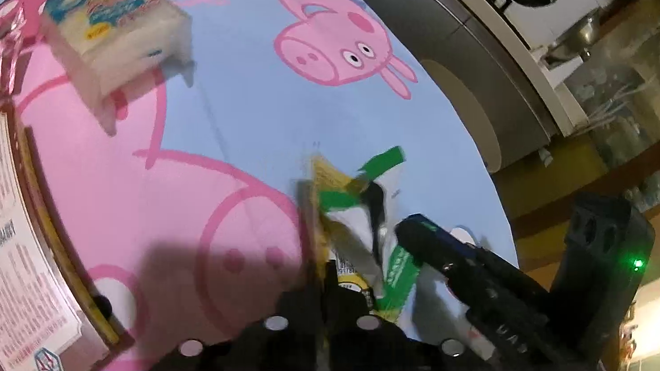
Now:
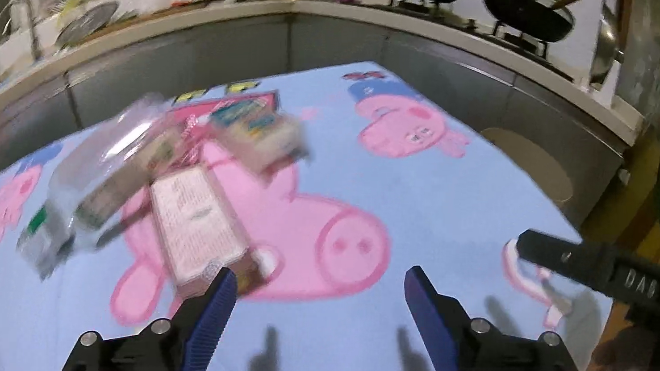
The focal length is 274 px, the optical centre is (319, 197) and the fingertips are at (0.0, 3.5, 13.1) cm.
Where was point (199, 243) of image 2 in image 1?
[12, 305]
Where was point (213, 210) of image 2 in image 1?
[17, 226]
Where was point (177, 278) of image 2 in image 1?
out of view
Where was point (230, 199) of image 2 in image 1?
[48, 170]
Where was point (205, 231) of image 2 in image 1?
[14, 278]
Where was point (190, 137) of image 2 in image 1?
[13, 44]
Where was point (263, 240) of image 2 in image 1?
[103, 267]
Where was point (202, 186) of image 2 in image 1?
[2, 163]
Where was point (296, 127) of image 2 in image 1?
[175, 20]
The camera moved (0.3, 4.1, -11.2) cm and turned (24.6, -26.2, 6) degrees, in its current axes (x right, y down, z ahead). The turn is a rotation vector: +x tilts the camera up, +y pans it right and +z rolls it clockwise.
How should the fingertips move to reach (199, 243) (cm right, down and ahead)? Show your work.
Match in image 1: (12, 305)
Lens distortion: too large to triangulate
Depth: about 17.3 cm
Right of the camera: about -8.3 cm
Down from the camera: about 3.1 cm
Offset = (right, down, depth) - fingertips = (-8.3, 3.1, 17.3) - (0.0, 3.5, 13.1) = (-8.3, -0.4, 4.2) cm
Between the fingers? no
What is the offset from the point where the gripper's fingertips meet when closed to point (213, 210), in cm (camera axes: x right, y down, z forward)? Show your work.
Match in image 1: (17, 226)
Lens distortion: large, but it mostly cancels out here
Corrected for the turn = (17, 226) rotated by (-24.6, 26.2, -6) degrees = (198, 352)
Disparity in y = 352 - 210 = 142 px
Pixels from centre = 352 - 197 = 155 px
Depth = (focal length * move down - pixels from centre * move ahead) / disparity = (274 * 4.1 - 155 * (-11.2)) / 142 = (1123.4 - (-1736)) / 142 = 2859.4 / 142 = 20.1 cm
Right of the camera: about -8.3 cm
Down from the camera: about 1.0 cm
Offset = (right, down, depth) - fingertips = (-8.3, 1.0, 20.1) - (0.0, 3.5, 13.1) = (-8.3, -2.5, 7.0) cm
Between the fingers? no
